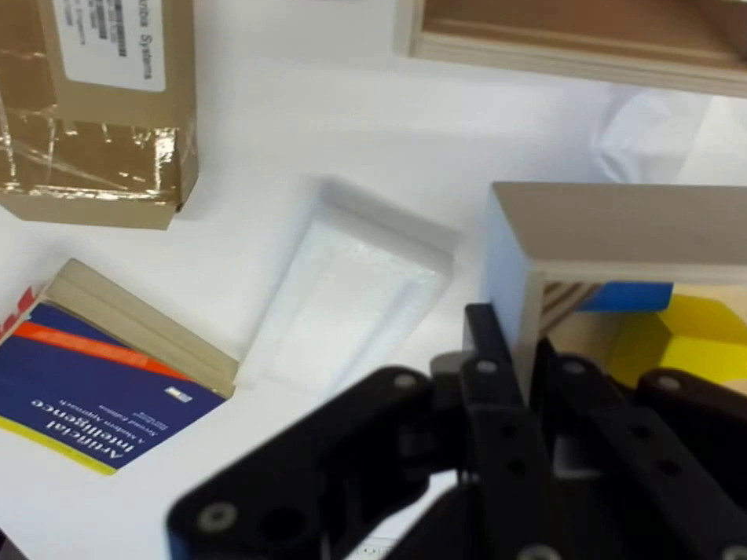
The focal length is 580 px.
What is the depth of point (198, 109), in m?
0.388
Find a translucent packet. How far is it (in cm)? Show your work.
Position in the image: (339, 301)
Edges: (284, 276), (409, 334)
Apparent size = sqrt((409 - 284)^2 + (334 - 276)^2) = 138 px
True size ≈ 11.8 cm
Distance = focal length * true size / apparent size = 580 * 11.8 / 138 = 49.6 cm
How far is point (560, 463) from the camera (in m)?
0.126
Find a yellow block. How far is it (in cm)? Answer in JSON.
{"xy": [708, 343], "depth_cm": 16.8}
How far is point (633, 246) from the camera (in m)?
0.133
